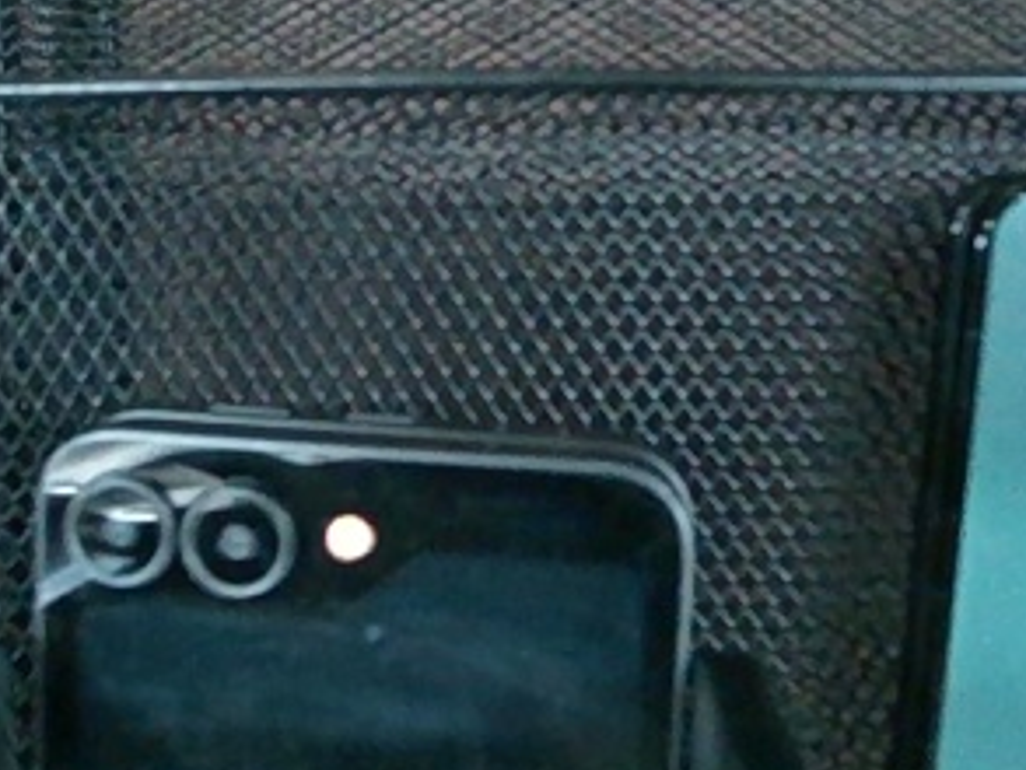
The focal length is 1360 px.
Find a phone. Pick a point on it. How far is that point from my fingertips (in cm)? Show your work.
Where the fingertips would meet: at (353, 701), depth: about 16.4 cm
Phone: at (358, 726), depth: about 15.4 cm
Ahead = object depth - fingertip depth = 15.4 - 16.4 = -1.0 cm
Right of the fingertips: about 0.1 cm
Down from the fingertips: about -0.1 cm
Straight-line distance = sqrt(ahead^2 + right^2 + down^2) = sqrt((-1.0)^2 + 0.1^2 + (-0.1)^2) = 1.0 cm
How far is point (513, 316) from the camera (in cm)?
28.7
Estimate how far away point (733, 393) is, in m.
0.287
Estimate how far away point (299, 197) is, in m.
0.285
